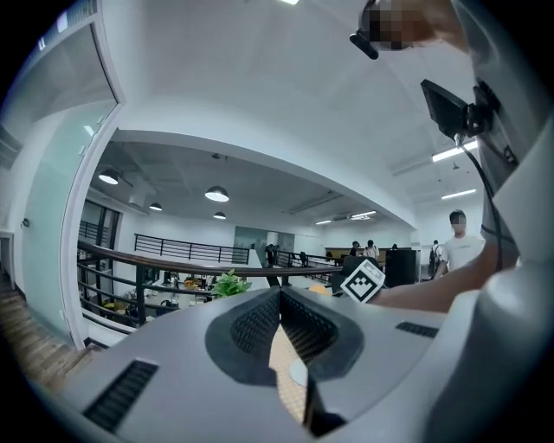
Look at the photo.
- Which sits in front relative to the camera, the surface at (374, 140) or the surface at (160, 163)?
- the surface at (374, 140)
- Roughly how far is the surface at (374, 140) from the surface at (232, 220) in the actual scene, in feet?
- approx. 21.6 ft
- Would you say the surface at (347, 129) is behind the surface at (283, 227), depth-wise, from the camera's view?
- no
